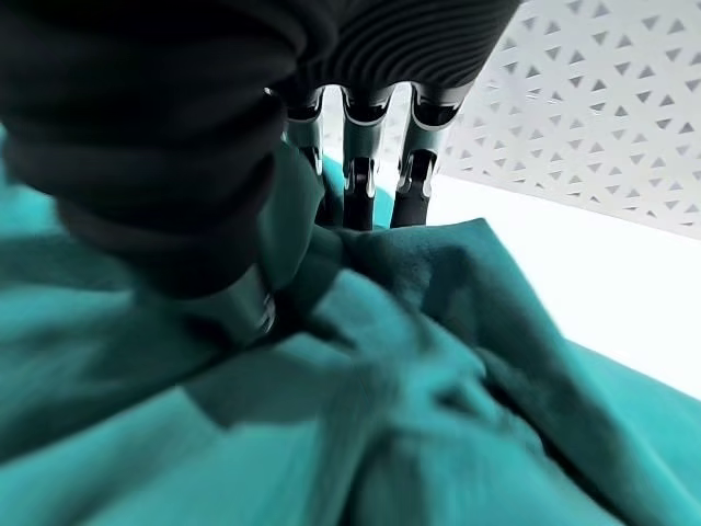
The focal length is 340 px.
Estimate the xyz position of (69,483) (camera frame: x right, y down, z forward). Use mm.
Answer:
(-48, 37, 63)

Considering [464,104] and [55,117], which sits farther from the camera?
[464,104]

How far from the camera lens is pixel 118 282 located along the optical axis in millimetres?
94

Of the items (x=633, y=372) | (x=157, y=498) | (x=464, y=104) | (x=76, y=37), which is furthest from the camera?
(x=464, y=104)

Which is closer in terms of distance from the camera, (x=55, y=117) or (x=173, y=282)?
(x=55, y=117)

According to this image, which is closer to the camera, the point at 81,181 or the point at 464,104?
the point at 81,181

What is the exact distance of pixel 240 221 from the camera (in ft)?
0.210

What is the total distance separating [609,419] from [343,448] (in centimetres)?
5.2

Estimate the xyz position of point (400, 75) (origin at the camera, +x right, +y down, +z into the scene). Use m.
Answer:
(0.015, -0.045, 0.077)

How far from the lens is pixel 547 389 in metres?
0.074

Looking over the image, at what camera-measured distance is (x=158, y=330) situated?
0.280 ft

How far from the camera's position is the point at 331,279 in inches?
3.63

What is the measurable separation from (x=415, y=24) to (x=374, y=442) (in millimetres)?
78

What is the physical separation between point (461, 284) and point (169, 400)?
73 millimetres

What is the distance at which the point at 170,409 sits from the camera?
0.073 meters

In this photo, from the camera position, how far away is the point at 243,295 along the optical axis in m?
0.079

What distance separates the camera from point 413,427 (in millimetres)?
67

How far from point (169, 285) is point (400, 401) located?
54 millimetres

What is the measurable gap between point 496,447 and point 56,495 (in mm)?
82

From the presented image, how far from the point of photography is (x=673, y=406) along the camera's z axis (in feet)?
0.247

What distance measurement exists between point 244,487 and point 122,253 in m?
0.047

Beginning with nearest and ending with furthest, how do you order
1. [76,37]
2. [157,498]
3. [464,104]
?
[76,37], [157,498], [464,104]

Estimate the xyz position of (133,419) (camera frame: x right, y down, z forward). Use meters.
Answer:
(-0.041, 0.029, 0.071)
